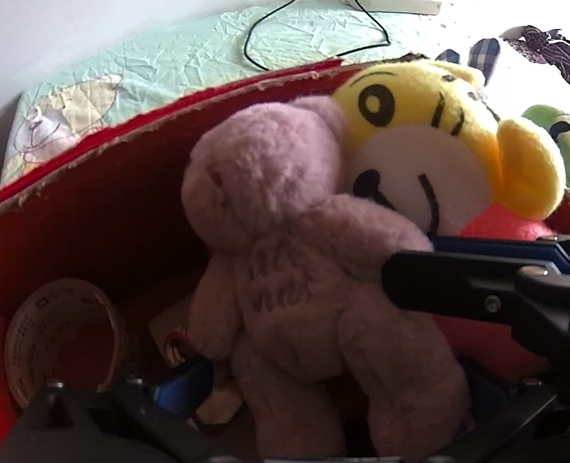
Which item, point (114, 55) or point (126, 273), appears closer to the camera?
point (126, 273)

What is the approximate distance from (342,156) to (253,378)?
0.091m

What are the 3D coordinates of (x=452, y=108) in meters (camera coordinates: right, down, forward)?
(0.061, -0.048, 0.122)

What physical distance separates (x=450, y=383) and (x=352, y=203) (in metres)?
0.066

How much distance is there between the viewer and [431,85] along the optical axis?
12.7cm

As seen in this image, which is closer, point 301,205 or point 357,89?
point 301,205

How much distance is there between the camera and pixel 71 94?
392mm

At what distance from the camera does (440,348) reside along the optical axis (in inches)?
4.03

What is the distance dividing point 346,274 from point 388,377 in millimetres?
35

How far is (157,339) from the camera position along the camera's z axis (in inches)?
7.46

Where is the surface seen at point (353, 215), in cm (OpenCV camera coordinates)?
(2.1, -0.5, 11.4)

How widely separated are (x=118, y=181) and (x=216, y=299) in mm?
74

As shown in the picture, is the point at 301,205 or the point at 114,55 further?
the point at 114,55

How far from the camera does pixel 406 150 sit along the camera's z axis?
130 mm

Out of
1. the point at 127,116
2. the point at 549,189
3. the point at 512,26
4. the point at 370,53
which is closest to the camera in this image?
the point at 549,189

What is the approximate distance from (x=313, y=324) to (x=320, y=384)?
0.034m

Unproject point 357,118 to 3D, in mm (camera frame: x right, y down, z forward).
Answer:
(28, -46, 142)

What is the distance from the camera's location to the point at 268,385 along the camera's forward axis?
128 millimetres

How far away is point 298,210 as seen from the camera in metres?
0.119

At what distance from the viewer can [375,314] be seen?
0.106 meters

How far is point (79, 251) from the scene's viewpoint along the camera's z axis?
173 millimetres

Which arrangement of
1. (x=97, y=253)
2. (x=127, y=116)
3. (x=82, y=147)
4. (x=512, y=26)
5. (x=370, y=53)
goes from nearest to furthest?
(x=82, y=147) → (x=97, y=253) → (x=127, y=116) → (x=370, y=53) → (x=512, y=26)

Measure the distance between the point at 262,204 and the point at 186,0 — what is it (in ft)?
1.681
